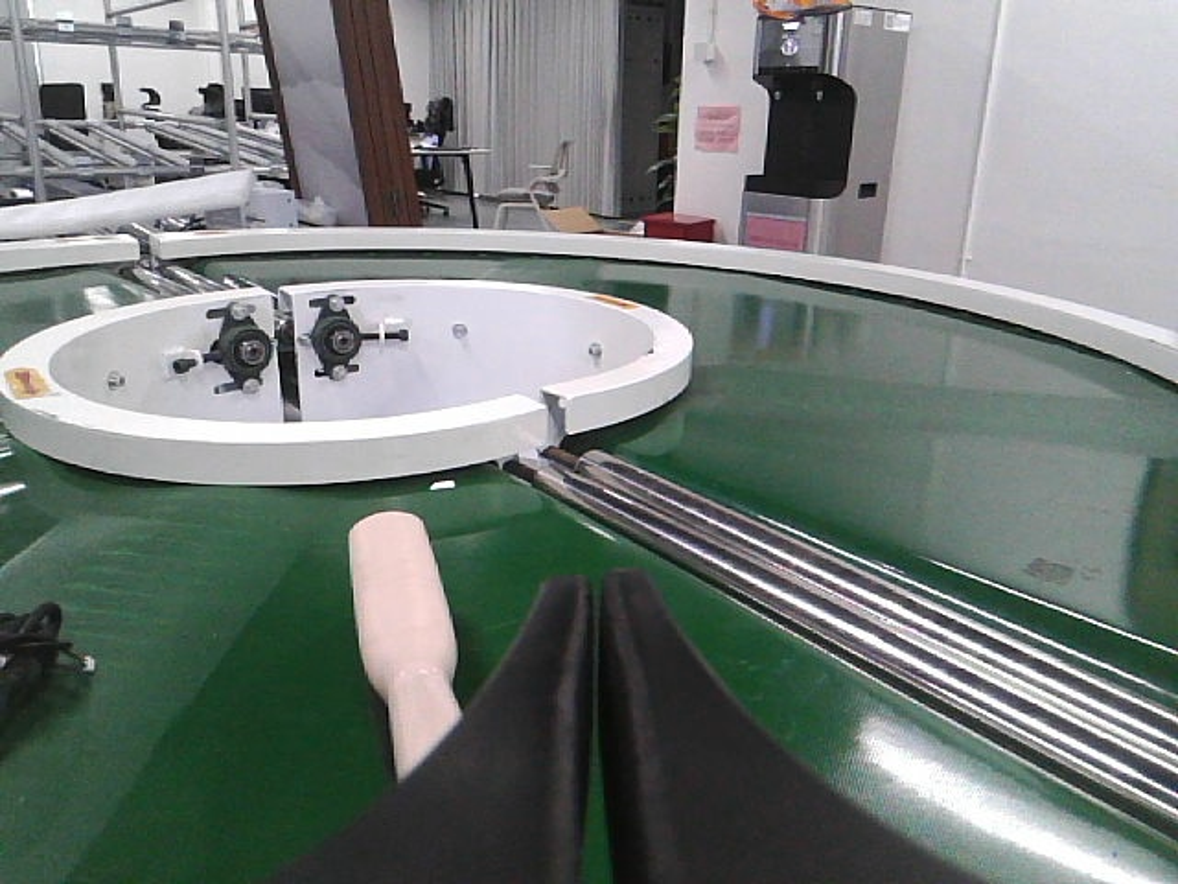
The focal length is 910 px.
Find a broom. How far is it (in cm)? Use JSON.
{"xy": [407, 617], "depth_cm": 37.2}
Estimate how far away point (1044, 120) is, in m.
3.13
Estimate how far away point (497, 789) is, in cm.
7.0
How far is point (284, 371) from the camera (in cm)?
110.7
